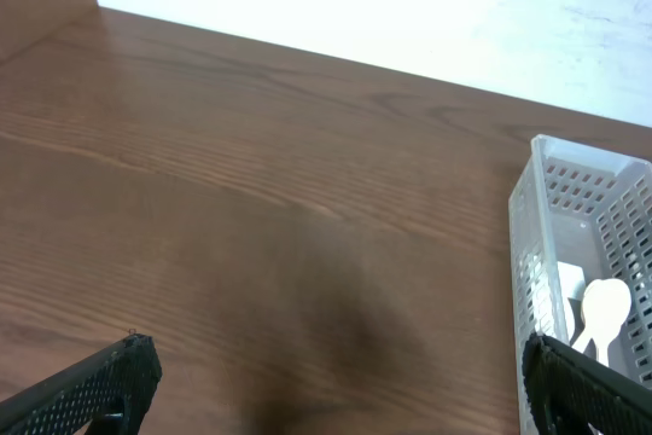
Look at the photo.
Distance from the claw tips to the white plastic spoon at (605, 308) is estimated at 36.8 cm.
